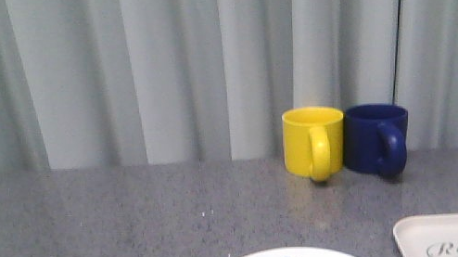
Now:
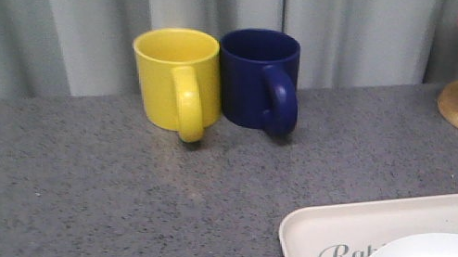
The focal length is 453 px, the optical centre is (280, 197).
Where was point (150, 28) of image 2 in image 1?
[292, 107]
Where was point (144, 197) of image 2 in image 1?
[286, 214]
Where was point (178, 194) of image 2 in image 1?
[311, 212]
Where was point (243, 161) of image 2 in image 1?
[362, 194]
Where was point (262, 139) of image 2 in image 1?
[377, 180]
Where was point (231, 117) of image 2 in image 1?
[351, 166]
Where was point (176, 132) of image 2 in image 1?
[309, 176]
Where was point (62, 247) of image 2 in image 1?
[232, 240]
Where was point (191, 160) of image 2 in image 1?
[320, 193]
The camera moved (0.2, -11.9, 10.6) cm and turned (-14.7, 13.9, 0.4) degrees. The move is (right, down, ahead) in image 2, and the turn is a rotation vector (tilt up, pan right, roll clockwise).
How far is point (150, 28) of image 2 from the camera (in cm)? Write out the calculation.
Same point in image 1: (292, 107)
Lens distortion: small
Corrected for the turn = (292, 107) rotated by (14.7, -13.9, -0.4) degrees = (175, -28)
Disparity in y = -28 - 28 = -56 px
Pixels from centre = -28 - 197 = -225 px
Depth = (focal length * move down - pixels from centre * move ahead) / disparity = (453 * (-11.9) - (-225) * 10.6) / (-56) = (-5390.7 - (-2385)) / (-56) = -3005.7 / (-56) = 53.7 cm
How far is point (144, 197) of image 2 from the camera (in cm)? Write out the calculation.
Same point in image 1: (286, 214)
Lens distortion: small
Corrected for the turn = (286, 214) rotated by (14.7, -13.9, -0.4) degrees = (172, 95)
Disparity in y = 95 - 197 = -102 px
Pixels from centre = 95 - 197 = -102 px
Depth = (focal length * move down - pixels from centre * move ahead) / disparity = (453 * (-11.9) - (-102) * 10.6) / (-102) = (-5390.7 - (-1081.2)) / (-102) = -4309.5 / (-102) = 42.2 cm
